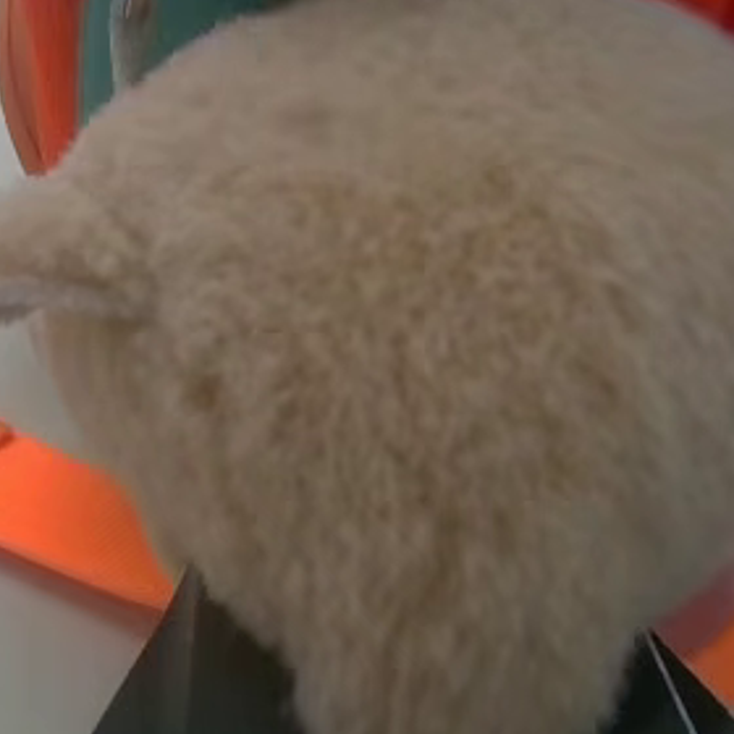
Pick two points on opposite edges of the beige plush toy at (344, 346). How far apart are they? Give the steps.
Actual span ≈ 5.3 cm
Endpoints: (68, 151), (693, 593)
Apparent span = √((693 - 68)² + (593 - 151)²) = 765 px
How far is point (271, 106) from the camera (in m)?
0.072
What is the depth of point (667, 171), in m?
0.066
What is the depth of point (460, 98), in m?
0.070
